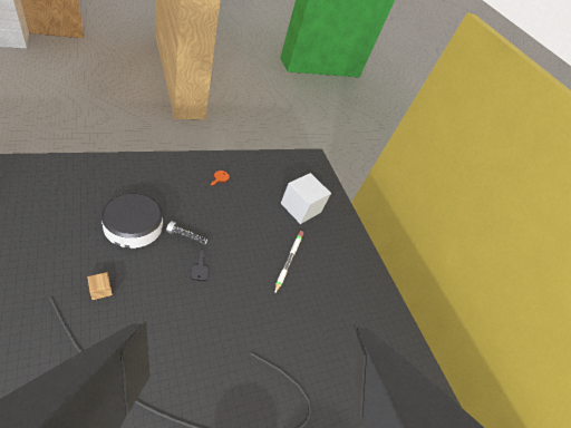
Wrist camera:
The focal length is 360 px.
What's the distance between the pencil @ [289, 261] and the block @ [305, 197]?
Answer:
Going straight from the pencil @ [289, 261] to the block @ [305, 197] covers 11.4 cm.
Quick one: depth of the cube @ [99, 285]?
Answer:
In this image, the depth of the cube @ [99, 285] is roughly 47.0 cm.
The pencil @ [289, 261] — depth?
Answer:
The distance from the camera to the pencil @ [289, 261] is 59.3 cm.
I'd like the distance from the camera to the surface at [318, 270].
Answer:
Seen from the camera, the surface at [318, 270] lies at a depth of 60.7 cm.
